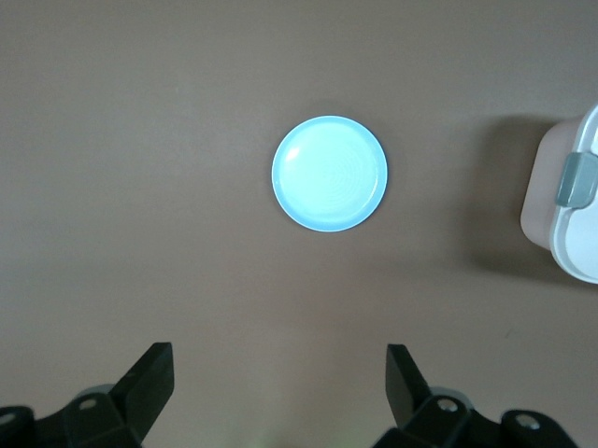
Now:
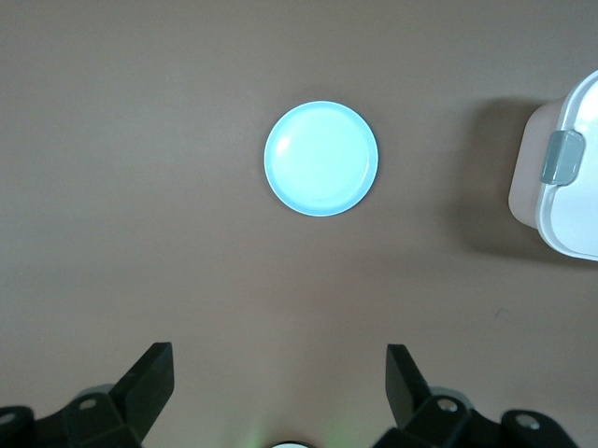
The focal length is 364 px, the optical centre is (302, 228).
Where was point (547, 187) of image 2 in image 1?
[561, 209]
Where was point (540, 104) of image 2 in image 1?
[555, 122]
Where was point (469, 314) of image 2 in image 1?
[478, 334]
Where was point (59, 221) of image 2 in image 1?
[66, 230]
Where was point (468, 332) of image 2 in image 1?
[477, 353]
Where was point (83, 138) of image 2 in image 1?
[92, 148]
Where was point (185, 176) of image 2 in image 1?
[192, 188]
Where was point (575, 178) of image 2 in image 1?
[591, 202]
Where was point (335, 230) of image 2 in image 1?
[342, 245]
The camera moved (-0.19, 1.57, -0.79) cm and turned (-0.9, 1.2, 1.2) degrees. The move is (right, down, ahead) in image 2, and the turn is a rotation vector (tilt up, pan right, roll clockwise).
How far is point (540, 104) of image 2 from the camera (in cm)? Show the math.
Same point in image 1: (555, 122)
Lens distortion: small
Without the rotation = (555, 122) rotated by (0.9, -1.2, -1.2) degrees = (543, 112)
Parallax in y = 112 - 104 = 8 px, too small to triangulate
Depth ≈ 57.2 cm
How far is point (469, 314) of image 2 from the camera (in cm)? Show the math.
Same point in image 1: (478, 334)
Lens distortion: small
Without the rotation = (478, 334) rotated by (0.9, -1.2, -1.2) degrees = (470, 323)
Parallax in y = 323 - 314 = 9 px, too small to triangulate
Depth ≈ 64.0 cm
